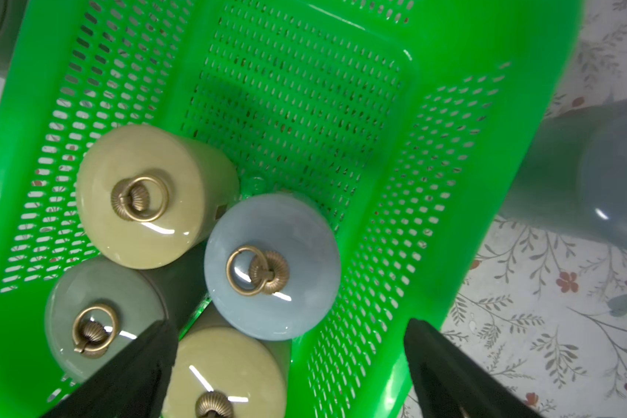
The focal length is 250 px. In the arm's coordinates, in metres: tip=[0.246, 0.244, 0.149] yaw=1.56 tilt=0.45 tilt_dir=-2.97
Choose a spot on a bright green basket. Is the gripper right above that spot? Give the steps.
Bright green basket: at (368, 92)
Going straight down, the gripper lands at: (298, 292)
Error right in the image ≈ 0.056 m
Error up in the image ≈ 0.132 m
Image right, in the arm's axes = (cos(yaw), sin(yaw)) = (cos(1.56), sin(1.56)) = (0.011, 1.000)
Image up, in the arm's axes = (-sin(yaw), cos(yaw)) = (-1.000, 0.011)
Move = error right × image right + error up × image up = 0.056 × (0.011, 1.000) + 0.132 × (-1.000, 0.011) = (-0.131, 0.057) m
Goal = tip + move = (0.246, 0.244) + (-0.131, 0.057) = (0.115, 0.301) m
Length of the move = √((-0.131)² + 0.057²) = 0.143 m
Lined up (within 0.02 m)? 0.143 ≥ 0.02, so no
